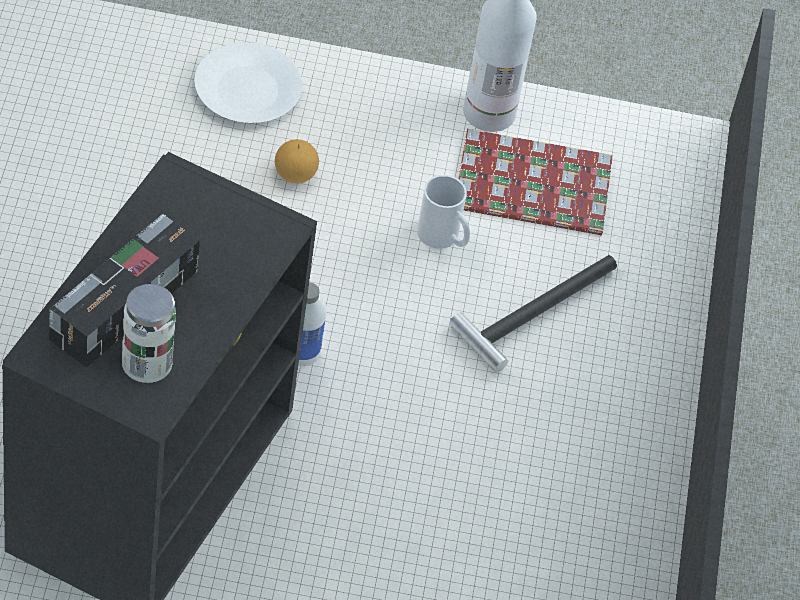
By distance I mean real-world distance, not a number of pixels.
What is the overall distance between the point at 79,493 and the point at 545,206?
1.052 metres

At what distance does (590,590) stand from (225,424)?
58.4 centimetres

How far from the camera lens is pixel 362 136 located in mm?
4440

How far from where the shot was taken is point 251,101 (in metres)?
4.456

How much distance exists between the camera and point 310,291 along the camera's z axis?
13.269 ft

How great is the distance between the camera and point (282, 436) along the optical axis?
159.92 inches

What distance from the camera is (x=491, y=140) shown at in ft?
14.606

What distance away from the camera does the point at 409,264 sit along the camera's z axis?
14.069 ft

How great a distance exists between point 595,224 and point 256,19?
1.351m

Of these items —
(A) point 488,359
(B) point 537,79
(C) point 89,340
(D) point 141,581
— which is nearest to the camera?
(C) point 89,340

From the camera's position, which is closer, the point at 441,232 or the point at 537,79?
the point at 441,232

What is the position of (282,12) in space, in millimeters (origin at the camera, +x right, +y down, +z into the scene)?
(-237, -581, 5511)

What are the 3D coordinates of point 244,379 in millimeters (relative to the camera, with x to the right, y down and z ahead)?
(-214, 109, 3748)

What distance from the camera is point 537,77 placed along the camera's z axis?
5477 millimetres

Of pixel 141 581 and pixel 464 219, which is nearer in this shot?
pixel 141 581

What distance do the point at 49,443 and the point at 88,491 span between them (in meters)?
0.091

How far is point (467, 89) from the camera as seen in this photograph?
4454mm
